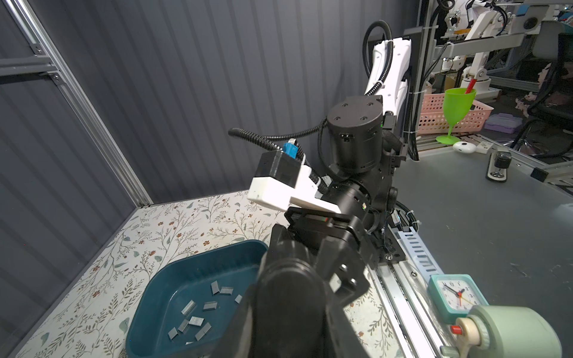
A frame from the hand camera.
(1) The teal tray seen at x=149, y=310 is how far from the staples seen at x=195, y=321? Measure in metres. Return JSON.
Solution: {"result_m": 0.085}
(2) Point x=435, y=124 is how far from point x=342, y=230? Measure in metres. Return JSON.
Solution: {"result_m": 0.857}
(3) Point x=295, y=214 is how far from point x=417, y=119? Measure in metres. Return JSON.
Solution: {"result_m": 0.633}
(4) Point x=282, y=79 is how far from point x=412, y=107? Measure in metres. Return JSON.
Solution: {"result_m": 0.423}
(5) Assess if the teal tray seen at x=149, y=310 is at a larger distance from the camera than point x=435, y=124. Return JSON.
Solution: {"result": false}
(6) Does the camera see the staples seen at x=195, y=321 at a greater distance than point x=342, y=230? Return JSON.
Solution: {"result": true}
